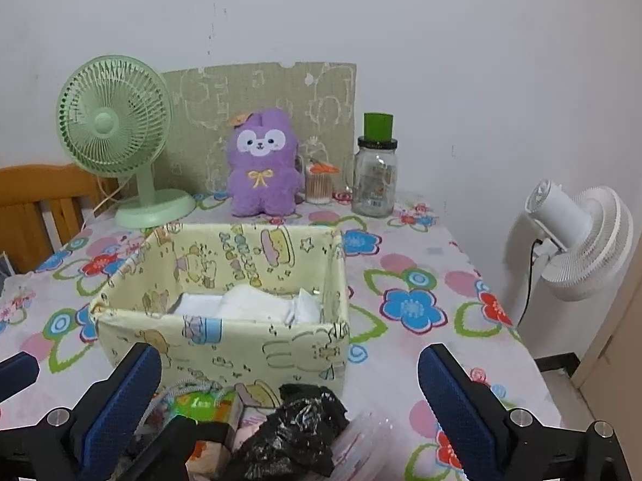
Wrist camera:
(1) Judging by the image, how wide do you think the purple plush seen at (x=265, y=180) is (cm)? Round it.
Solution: 13
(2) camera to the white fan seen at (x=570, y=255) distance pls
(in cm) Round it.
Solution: 54
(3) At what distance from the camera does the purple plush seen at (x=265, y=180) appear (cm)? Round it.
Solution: 59
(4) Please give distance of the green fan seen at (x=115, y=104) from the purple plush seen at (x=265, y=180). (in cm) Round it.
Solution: 30
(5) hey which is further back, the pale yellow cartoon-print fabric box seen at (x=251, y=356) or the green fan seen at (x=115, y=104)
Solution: green fan
